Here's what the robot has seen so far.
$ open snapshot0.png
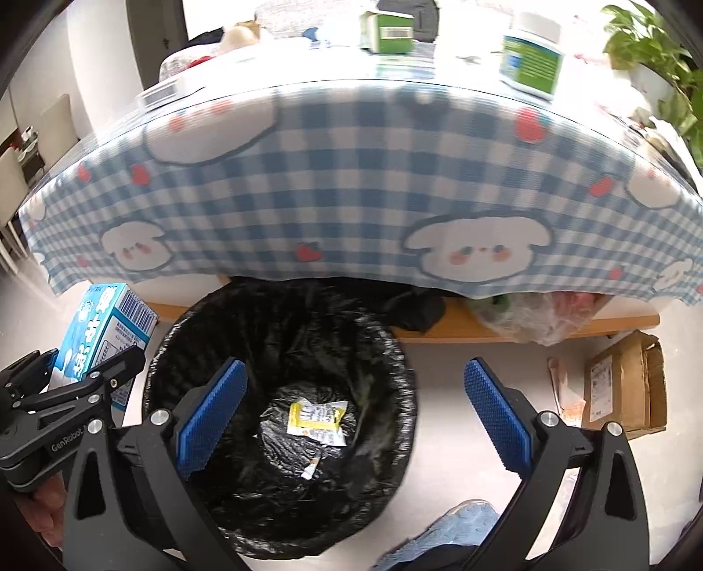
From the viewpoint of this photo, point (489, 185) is 146 millimetres away.
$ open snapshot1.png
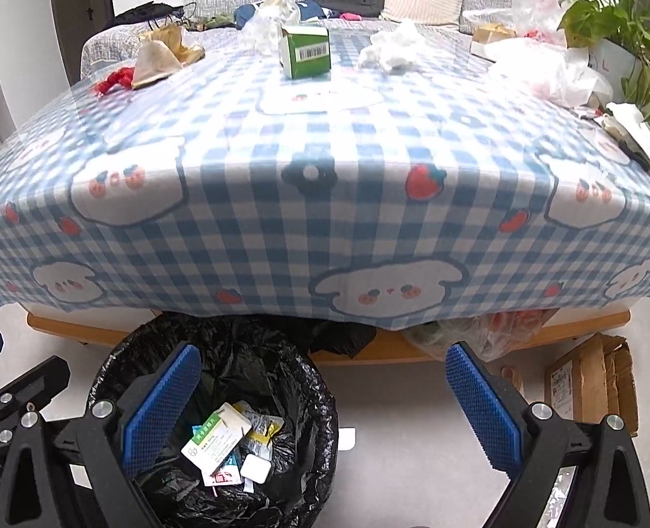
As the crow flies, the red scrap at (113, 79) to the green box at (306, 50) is 290 millimetres.
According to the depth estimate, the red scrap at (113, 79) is 294 millimetres from the camera.
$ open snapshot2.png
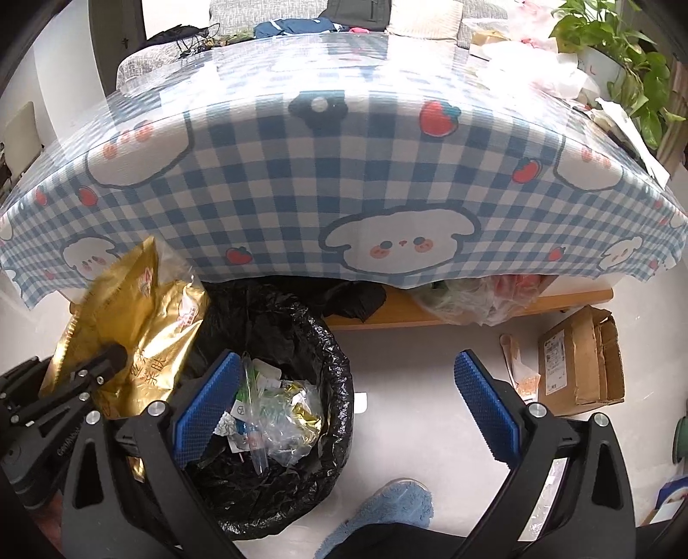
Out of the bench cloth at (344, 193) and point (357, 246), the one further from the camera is point (357, 246).
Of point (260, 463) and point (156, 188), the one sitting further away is point (260, 463).
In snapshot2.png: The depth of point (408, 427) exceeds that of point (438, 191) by 265 millimetres.
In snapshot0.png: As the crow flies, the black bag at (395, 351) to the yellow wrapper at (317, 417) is 262 millimetres.
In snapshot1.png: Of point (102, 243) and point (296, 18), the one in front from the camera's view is point (102, 243).
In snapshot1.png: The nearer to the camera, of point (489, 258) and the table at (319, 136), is the table at (319, 136).
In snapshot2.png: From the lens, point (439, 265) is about 235 millimetres away.
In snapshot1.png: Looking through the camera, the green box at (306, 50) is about 240 millimetres away.
